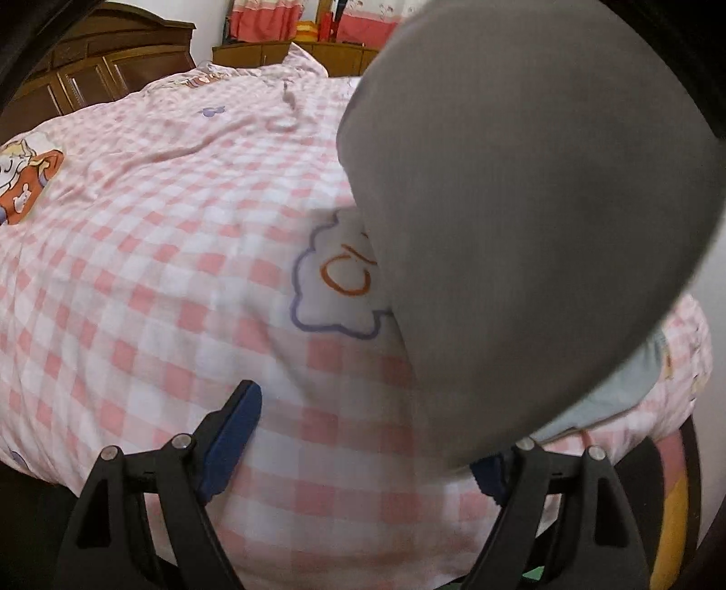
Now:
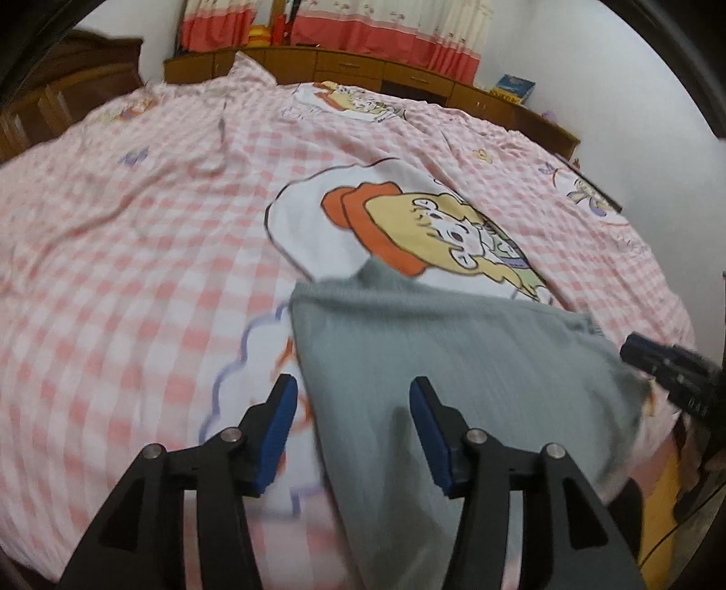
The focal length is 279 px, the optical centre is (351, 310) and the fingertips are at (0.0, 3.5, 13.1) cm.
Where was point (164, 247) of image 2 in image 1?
[251, 168]
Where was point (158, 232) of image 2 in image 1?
[243, 161]
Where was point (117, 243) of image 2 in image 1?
[203, 165]
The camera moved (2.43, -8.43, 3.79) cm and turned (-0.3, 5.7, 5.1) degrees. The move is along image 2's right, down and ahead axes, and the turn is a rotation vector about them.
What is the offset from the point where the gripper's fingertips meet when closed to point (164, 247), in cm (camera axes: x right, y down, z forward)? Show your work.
In image 1: (251, 168)
Lens distortion: too large to triangulate
Depth by eye: about 20.5 cm
Right of the camera: about -16.9 cm
Down from the camera: about -5.7 cm
From the fingertips = (right, down, depth) - fingertips = (-16.9, -5.7, 20.5) - (0.0, 3.5, 13.1) = (-16.9, -9.2, 7.4) cm
Is that point where the fingertips would close? no
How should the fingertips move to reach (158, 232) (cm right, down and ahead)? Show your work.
In image 1: (243, 161)
Lens distortion: too large to triangulate
Depth by eye: about 21.7 cm
Right of the camera: about -18.9 cm
Down from the camera: about -7.6 cm
From the fingertips = (right, down, depth) - fingertips = (-18.9, -7.6, 21.7) - (0.0, 3.5, 13.1) = (-18.9, -11.1, 8.6) cm
Is that point where the fingertips would close? no
